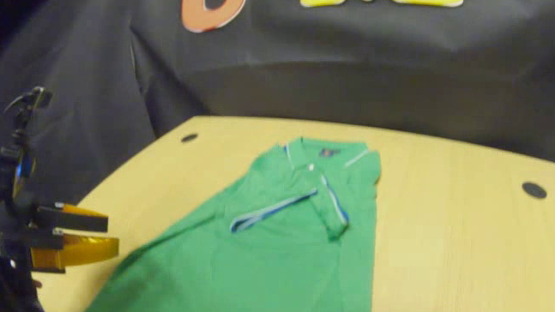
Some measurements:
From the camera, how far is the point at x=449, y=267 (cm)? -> 24.0 cm
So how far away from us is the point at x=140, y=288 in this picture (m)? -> 0.298 m
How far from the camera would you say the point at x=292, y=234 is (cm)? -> 34.2 cm
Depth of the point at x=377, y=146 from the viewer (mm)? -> 545 mm
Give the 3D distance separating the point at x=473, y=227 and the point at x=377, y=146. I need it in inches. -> 11.6 in
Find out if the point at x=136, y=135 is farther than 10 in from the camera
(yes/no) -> yes
